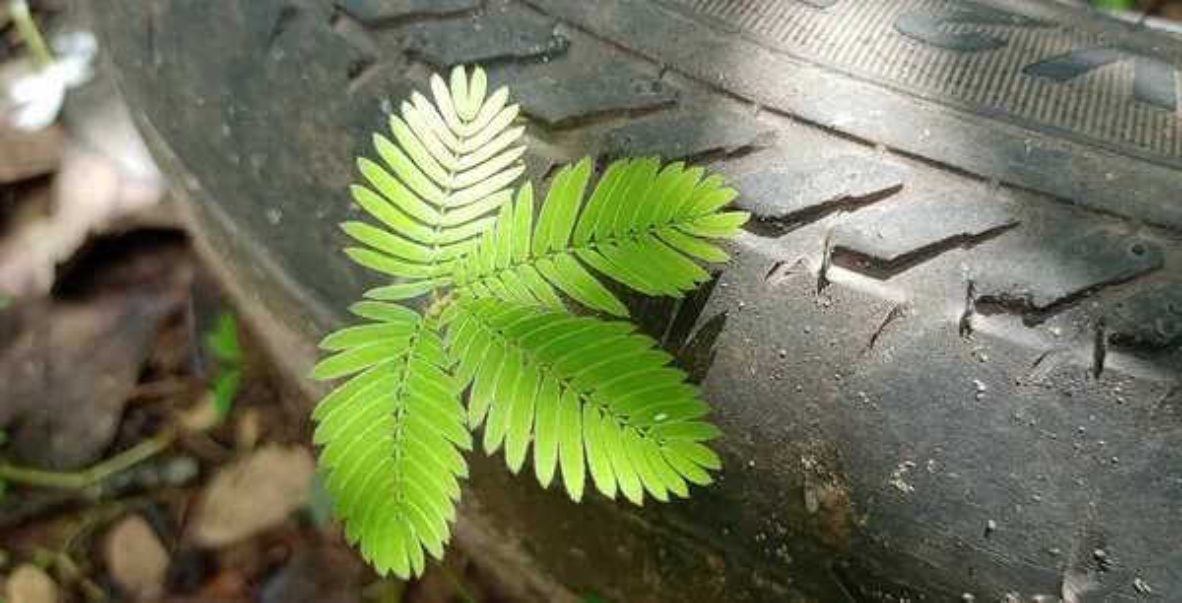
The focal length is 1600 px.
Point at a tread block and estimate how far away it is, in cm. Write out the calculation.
Position in the image: (1066, 268)
Endpoints: (978, 288), (1161, 249)
Size in the image = √((1161 − 978)² + (288 − 249)²) = 187 px
Real size ≈ 2.5 cm
Distance from the camera = focal length × real size ÷ size in the image = 1600 × 2.5 ÷ 187 = 21.4 cm
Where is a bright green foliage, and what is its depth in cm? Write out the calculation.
Position in the image: (509, 324)
Endpoints: (398, 572), (580, 162)
Size in the image = √((580 − 398)² + (572 − 162)²) = 449 px
Real size ≈ 6.3 cm
Distance from the camera = focal length × real size ÷ size in the image = 1600 × 6.3 ÷ 449 = 22.4 cm
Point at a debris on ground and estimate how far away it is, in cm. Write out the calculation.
Position in the image: (253, 495)
Endpoints: (194, 536), (310, 456)
Size in the image = √((310 − 194)² + (536 − 456)²) = 141 px
Real size ≈ 3.1 cm
Distance from the camera = focal length × real size ÷ size in the image = 1600 × 3.1 ÷ 141 = 35.2 cm
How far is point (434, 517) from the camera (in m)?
0.219
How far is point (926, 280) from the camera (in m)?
0.217
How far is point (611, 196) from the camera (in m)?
0.228
